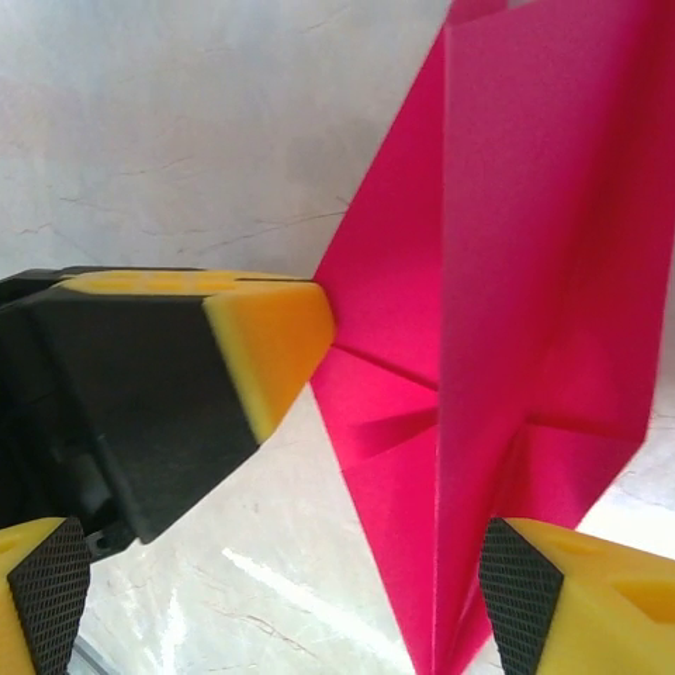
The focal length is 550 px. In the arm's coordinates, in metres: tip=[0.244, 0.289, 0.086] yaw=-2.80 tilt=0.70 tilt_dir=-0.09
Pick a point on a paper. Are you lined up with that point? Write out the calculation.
Paper: at (497, 263)
Spot straight below the gripper: (438, 433)
Error right in the picture ≈ 0.015 m
Error up in the picture ≈ 0.045 m
Picture right, in the arm's axes = (cos(yaw), sin(yaw)) = (cos(-2.80), sin(-2.80)) = (-0.942, -0.335)
Picture up, in the arm's axes = (-sin(yaw), cos(yaw)) = (0.335, -0.942)
Move = error right × picture right + error up × picture up = 0.015 × (-0.942, -0.335) + 0.045 × (0.335, -0.942) = (0.001, -0.047) m
Goal = tip + move = (0.244, 0.289) + (0.001, -0.047) = (0.245, 0.242) m
Length of the move = √(0.001² + (-0.047)²) = 0.047 m
Lined up (within 0.02 m)? 0.047 ≥ 0.02, so no
